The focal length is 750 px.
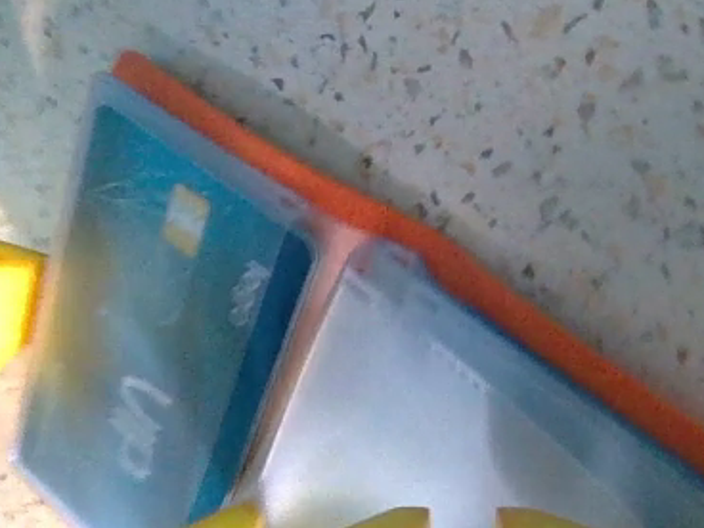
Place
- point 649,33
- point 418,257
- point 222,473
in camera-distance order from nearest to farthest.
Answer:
point 649,33 → point 418,257 → point 222,473

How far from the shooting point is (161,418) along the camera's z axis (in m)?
0.141

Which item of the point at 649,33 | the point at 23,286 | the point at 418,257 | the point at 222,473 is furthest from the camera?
the point at 23,286

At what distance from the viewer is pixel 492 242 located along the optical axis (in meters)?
0.110

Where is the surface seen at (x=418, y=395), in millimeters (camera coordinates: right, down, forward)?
(10, 20, 111)

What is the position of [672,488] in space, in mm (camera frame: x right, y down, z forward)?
(41, 29, 90)

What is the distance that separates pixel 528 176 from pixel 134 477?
9.5 cm

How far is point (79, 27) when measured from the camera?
0.542ft

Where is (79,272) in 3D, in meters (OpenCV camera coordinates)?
(-0.051, 0.002, 0.151)

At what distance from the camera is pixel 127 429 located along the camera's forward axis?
14.8 cm

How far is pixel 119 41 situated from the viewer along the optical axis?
0.157 m

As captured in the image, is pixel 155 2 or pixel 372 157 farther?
pixel 155 2

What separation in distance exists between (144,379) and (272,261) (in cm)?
3.9

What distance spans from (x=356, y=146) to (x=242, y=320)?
1.35 inches

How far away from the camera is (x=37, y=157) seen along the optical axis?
0.591 feet

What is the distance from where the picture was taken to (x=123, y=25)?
15.6 cm

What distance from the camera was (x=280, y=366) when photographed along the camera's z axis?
0.125m

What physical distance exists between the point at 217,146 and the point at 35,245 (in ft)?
0.244

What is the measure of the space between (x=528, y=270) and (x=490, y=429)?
0.077ft

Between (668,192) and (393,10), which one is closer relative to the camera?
(668,192)

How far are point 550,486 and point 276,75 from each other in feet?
0.268

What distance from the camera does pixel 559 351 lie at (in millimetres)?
102
